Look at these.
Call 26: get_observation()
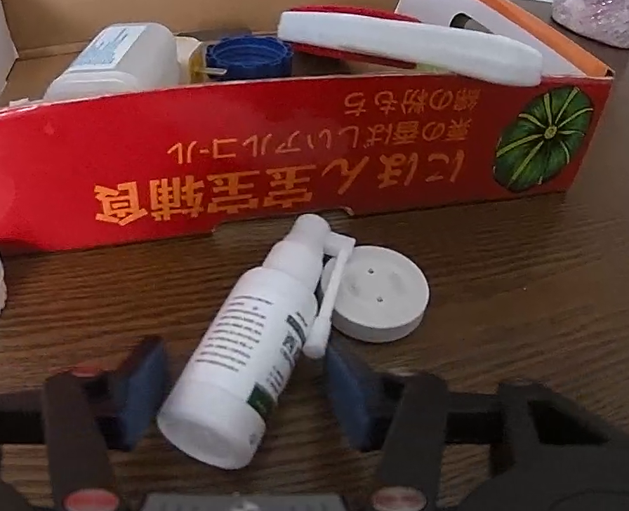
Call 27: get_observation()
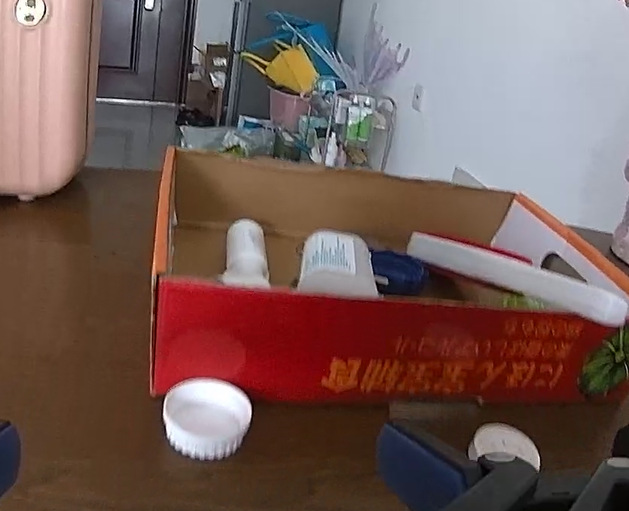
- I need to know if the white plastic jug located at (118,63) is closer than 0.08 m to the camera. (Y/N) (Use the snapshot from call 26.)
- N
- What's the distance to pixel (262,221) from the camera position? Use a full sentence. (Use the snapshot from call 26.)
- As far as I can tell, pixel (262,221) is 0.221 m from the camera.
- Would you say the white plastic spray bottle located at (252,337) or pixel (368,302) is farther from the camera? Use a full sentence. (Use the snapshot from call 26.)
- Seen from the camera, of the white plastic spray bottle located at (252,337) and pixel (368,302) the further one is pixel (368,302).
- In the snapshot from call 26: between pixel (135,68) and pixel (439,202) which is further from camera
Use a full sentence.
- Of pixel (135,68) and pixel (439,202), the one sitting further away is pixel (439,202).
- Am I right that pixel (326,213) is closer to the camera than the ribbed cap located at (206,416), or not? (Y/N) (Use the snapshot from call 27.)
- N
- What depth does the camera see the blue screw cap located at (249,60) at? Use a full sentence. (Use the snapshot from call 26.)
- In camera coordinates, the blue screw cap located at (249,60) has a depth of 0.295 m.
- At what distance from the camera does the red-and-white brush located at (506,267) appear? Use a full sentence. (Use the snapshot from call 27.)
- The image puts the red-and-white brush located at (506,267) at a depth of 0.355 m.
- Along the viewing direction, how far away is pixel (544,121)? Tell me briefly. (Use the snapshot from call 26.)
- Along the camera's viewing axis, pixel (544,121) is 0.219 m out.
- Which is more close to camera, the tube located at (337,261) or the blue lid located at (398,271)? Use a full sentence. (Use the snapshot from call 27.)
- Between the tube located at (337,261) and the blue lid located at (398,271), the one closer to the camera is the tube.
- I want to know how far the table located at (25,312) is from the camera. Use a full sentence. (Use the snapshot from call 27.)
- The camera sees the table located at (25,312) at a depth of 0.311 m.
